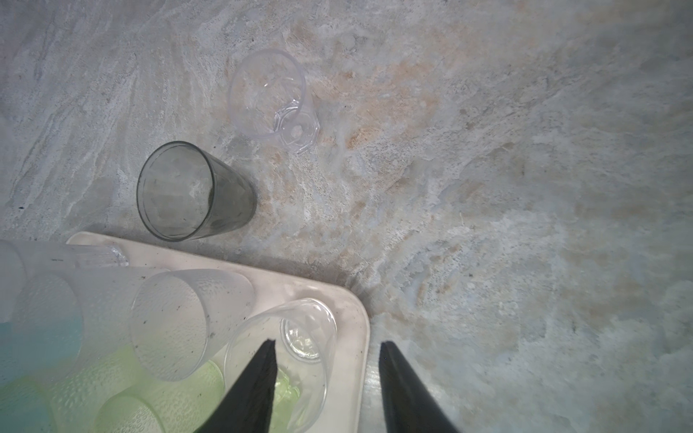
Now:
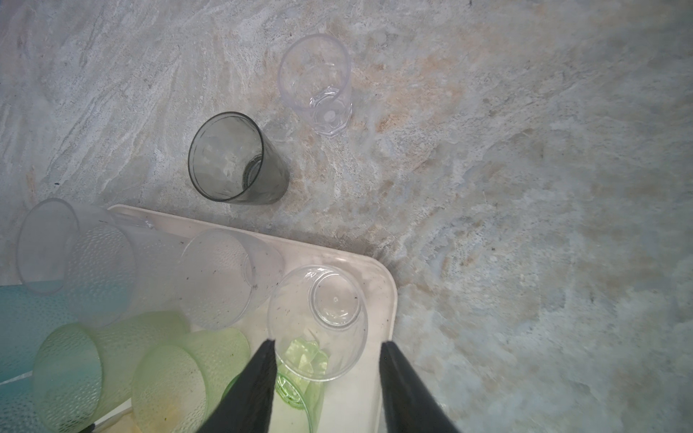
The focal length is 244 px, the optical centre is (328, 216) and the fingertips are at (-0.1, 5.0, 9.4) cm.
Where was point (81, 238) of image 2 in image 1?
[26, 287]
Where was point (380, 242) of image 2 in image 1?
[353, 268]
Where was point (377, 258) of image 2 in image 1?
[349, 287]
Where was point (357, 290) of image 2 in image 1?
[331, 320]
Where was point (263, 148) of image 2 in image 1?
[214, 181]
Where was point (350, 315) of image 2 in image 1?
[323, 346]
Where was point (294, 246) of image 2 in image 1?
[264, 275]
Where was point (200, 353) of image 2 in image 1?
[160, 402]
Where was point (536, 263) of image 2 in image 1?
[516, 290]
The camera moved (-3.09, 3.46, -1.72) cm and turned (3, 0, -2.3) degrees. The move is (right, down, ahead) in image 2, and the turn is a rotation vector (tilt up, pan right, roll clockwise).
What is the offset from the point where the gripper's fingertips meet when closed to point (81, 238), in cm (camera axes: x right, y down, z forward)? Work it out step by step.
In image 1: (26, 287)
Lens distortion: small
Corrected for the turn = (26, 287) rotated by (-3, 0, 2.3) degrees = (18, 289)
Disparity in x = 18 - 81 = -63 px
Pixels from centre = 18 - 328 = -310 px
Depth = (focal length * move right - pixels from centre * move ahead) / disparity = (244 * (-3.09) - (-310) * (-1.72)) / (-63) = (-753.96 - 533.2) / (-63) = -1287.16 / (-63) = 20.4 cm
Right of the camera = (x - centre x) * depth / focal length = (81 - 328) * 20.4 / 244 = -20.7 cm
Down from the camera = (y - centre y) * depth / focal length = (238 - 216) * 20.4 / 244 = 1.8 cm
From the fingertips = (right, down, depth) - fingertips = (-20.7, 1.8, 20.4) - (-0.1, 5.0, 9.4) = (-20.6, -3.2, 11.0) cm
Is that point where the fingertips would close? no
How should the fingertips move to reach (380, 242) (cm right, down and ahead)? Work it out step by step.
In image 1: (353, 268)
Lens distortion: small
Corrected for the turn = (353, 268) rotated by (-3, 0, 2.3) degrees = (351, 282)
Disparity in y = 282 - 242 = 40 px
Pixels from centre = 282 - 216 = 66 px
Depth = (focal length * move down - pixels from centre * move ahead) / disparity = (244 * 3.46 - 66 * (-1.72)) / 40 = (844.24 - (-113.52)) / 40 = 957.76 / 40 = 23.9 cm
Right of the camera = (x - centre x) * depth / focal length = (380 - 328) * 23.9 / 244 = 5.1 cm
Down from the camera = (y - centre y) * depth / focal length = (242 - 216) * 23.9 / 244 = 2.5 cm
From the fingertips = (right, down, depth) - fingertips = (5.1, 2.5, 23.9) - (-0.1, 5.0, 9.4) = (5.2, -2.5, 14.5) cm
Is that point where the fingertips would close? no
